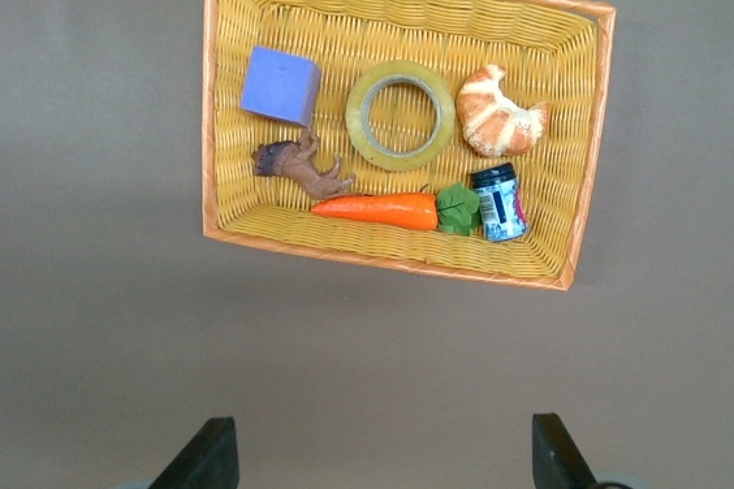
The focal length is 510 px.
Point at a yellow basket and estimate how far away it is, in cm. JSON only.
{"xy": [573, 147], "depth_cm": 52.9}
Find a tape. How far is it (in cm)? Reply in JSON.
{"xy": [400, 117], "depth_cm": 55.4}
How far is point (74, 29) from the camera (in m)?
0.541
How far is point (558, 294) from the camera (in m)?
0.593
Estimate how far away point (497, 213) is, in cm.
53.9
